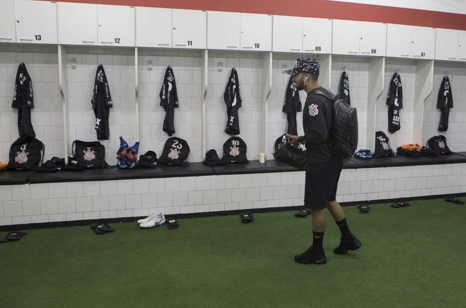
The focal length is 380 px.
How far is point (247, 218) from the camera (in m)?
3.922
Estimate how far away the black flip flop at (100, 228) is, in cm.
360.5
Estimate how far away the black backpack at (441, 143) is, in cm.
532.0
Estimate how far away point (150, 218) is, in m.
3.783
